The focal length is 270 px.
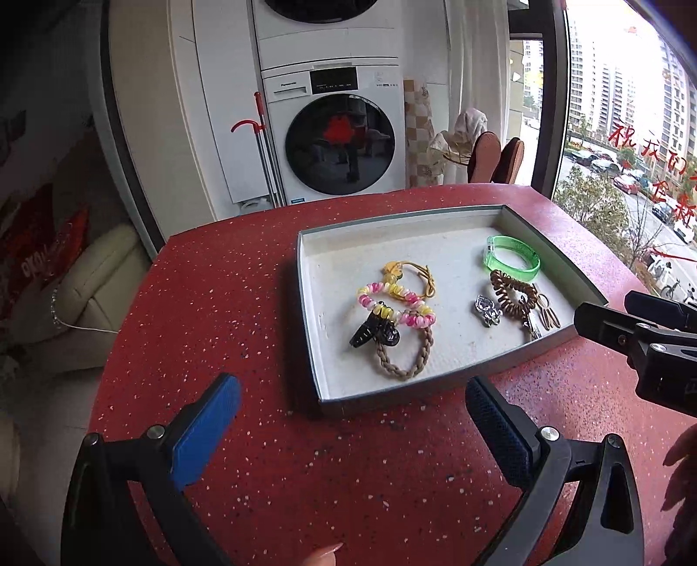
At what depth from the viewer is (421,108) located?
1037 millimetres

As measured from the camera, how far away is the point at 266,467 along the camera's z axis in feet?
0.50

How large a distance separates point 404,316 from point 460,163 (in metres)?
0.95

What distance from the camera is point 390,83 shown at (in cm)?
88.9

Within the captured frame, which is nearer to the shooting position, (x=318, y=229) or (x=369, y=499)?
(x=369, y=499)

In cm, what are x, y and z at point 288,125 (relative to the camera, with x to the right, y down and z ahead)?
(-26.8, -72.9, 95.3)

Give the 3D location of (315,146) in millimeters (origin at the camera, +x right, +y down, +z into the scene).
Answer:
(-160, -662, 1039)

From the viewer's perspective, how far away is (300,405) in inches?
7.44

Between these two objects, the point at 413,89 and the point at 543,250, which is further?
the point at 413,89

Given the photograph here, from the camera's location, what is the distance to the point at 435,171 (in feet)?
3.31

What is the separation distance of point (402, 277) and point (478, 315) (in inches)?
3.42

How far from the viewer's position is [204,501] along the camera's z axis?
130mm

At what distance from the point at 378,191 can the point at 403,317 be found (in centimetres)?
118.2

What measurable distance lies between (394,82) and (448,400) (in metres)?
1.24

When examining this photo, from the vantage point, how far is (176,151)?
68.3 cm

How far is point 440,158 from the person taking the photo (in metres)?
0.95

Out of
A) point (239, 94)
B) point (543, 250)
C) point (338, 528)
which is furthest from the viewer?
point (239, 94)
